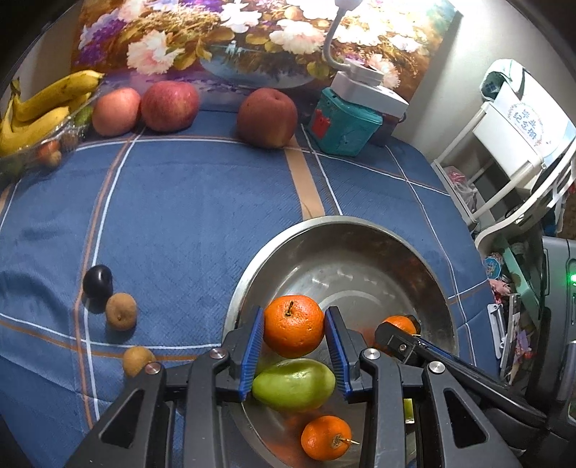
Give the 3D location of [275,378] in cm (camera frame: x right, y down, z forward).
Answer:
(-1.0, 7.6, 11.8)

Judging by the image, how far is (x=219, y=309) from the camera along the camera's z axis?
15.2cm

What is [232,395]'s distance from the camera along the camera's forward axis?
6.5cm

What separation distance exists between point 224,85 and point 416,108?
1.403 ft

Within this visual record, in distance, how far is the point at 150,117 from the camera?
0.618 ft

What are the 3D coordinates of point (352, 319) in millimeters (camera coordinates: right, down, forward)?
(55, 60, 189)

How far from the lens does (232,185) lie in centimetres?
20.6

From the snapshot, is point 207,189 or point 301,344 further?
point 207,189

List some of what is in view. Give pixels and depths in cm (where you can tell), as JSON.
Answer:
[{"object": "dark plum", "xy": [98, 286]}, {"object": "steel bowl", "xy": [360, 230], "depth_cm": 20.1}, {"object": "white rack", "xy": [511, 151]}, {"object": "green mango", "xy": [293, 383], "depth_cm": 11.5}, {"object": "orange", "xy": [293, 326], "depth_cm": 11.5}, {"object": "teal box", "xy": [345, 126], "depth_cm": 25.4}]

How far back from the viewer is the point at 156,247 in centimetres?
15.4

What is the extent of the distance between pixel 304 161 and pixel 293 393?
249mm

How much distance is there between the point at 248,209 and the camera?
0.198 metres

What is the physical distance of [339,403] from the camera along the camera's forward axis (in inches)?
5.80

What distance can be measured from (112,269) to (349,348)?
0.574ft

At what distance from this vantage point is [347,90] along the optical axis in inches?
8.50

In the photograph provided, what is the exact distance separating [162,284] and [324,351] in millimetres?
137

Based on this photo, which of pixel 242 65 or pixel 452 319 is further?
pixel 242 65

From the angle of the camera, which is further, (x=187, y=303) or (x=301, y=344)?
(x=187, y=303)
